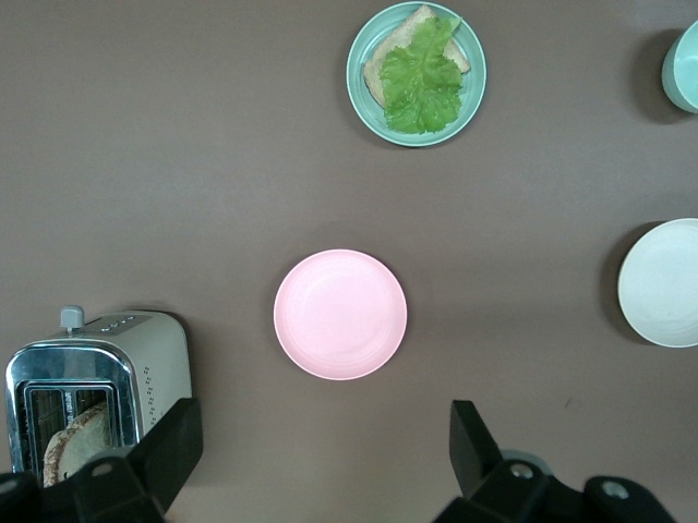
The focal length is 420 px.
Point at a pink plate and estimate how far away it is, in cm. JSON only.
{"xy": [340, 307], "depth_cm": 64.5}
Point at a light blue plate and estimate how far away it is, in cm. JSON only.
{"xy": [376, 29], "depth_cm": 58.7}
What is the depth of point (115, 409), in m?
0.49
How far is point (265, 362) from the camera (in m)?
0.66
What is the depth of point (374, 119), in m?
0.60
